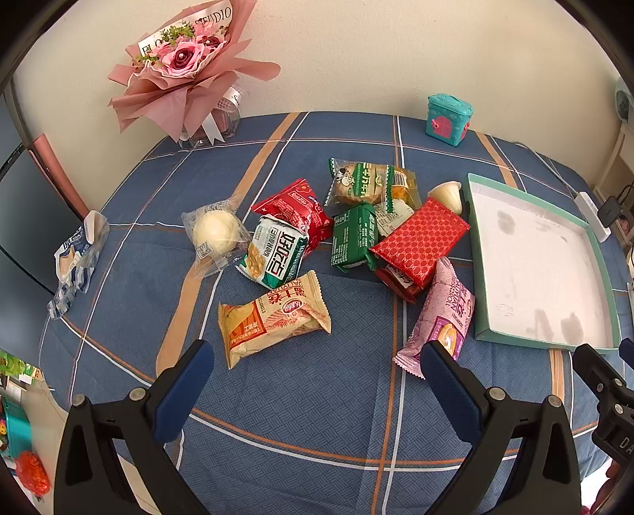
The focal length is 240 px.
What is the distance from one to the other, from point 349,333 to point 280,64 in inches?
21.25

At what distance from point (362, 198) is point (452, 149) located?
0.895 ft

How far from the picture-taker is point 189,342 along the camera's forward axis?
0.22 meters

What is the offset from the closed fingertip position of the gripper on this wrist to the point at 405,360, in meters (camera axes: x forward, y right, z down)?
(0.034, 0.067, 0.031)

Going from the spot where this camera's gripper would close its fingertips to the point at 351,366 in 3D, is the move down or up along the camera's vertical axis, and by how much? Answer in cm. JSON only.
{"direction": "down", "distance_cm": 4.7}

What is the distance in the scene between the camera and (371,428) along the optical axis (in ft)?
0.55

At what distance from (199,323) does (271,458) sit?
5.95 inches

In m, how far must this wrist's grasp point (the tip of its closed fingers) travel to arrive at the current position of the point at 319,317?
0.07

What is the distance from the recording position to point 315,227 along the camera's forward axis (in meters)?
0.25

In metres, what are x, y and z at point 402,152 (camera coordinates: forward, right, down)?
(0.347, 0.142, -0.196)

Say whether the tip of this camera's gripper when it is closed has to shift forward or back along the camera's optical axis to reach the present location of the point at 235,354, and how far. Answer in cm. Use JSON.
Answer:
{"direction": "forward", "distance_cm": 5.3}

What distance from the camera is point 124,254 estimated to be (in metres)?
0.30

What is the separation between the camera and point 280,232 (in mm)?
220

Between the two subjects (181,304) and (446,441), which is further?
(181,304)

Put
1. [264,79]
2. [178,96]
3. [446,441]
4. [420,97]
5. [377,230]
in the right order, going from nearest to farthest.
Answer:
[446,441] < [377,230] < [178,96] < [264,79] < [420,97]

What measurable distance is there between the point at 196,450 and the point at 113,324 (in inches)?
7.90

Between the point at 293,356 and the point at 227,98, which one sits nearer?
the point at 293,356

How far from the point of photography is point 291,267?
22.5 cm

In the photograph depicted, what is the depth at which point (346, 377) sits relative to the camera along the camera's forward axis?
19.3 cm

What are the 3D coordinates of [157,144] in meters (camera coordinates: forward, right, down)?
(0.524, -0.459, -0.371)

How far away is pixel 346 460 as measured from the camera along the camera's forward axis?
154mm

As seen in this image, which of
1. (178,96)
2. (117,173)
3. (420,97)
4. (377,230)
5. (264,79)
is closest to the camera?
(377,230)

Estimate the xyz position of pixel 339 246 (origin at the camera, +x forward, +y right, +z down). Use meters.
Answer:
(0.236, 0.023, -0.025)

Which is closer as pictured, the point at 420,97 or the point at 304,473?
the point at 304,473

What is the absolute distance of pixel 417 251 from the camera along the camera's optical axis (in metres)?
0.21

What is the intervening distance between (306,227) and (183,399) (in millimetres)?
196

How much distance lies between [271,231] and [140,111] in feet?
1.11
